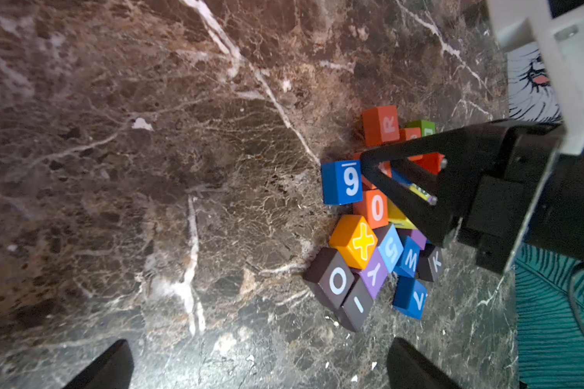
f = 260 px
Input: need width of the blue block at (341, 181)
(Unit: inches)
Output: 1.2 inches
